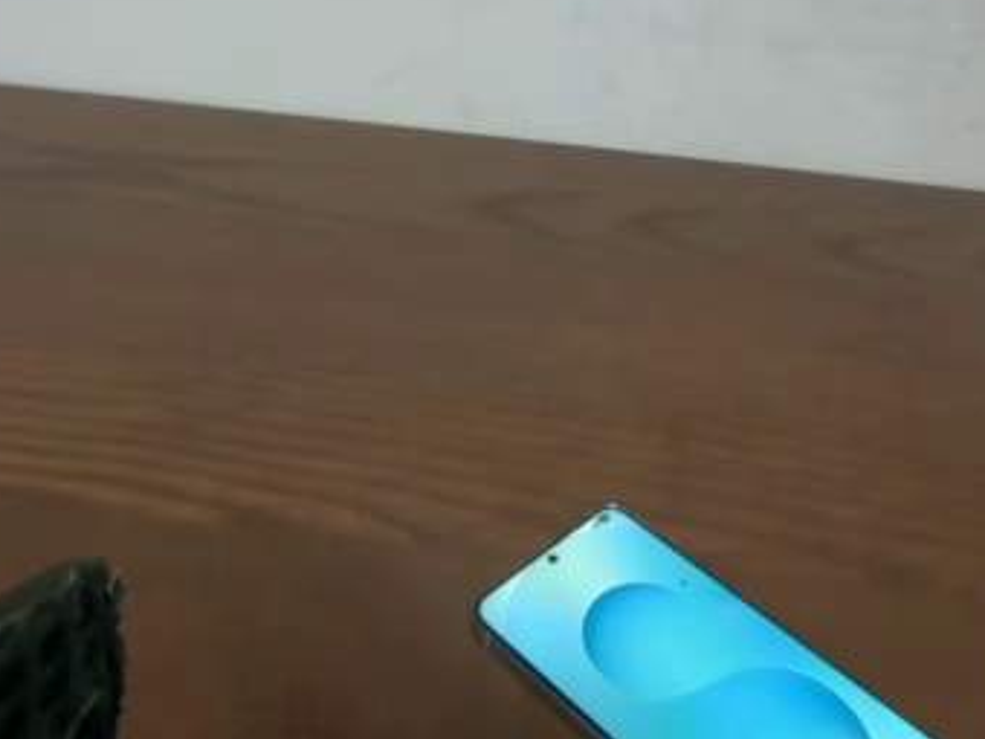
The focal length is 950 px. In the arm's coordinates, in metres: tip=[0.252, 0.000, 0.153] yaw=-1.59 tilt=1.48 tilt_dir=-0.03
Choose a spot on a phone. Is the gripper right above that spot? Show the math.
Phone: at (734, 720)
Where the gripper would land: below the image
Gap right in the image ≈ 0.067 m
Gap up in the image ≈ 0.099 m
Image right, in the arm's axes = (cos(yaw), sin(yaw)) = (cos(-1.59), sin(-1.59)) = (-0.019, -1.000)
Image up, in the arm's axes = (-sin(yaw), cos(yaw)) = (1.000, -0.019)
Move = gap right · image right + gap up · image up = 0.067 · (-0.019, -1.000) + 0.099 · (1.000, -0.019) = (0.098, -0.069) m
New position = tip + move = (0.252, 0.000) + (0.098, -0.069) = (0.350, -0.069) m
Length of the move = √(0.098² + (-0.069)²) = 0.120 m
Lined up (within 0.02 m)? 0.120 ≥ 0.02, so no
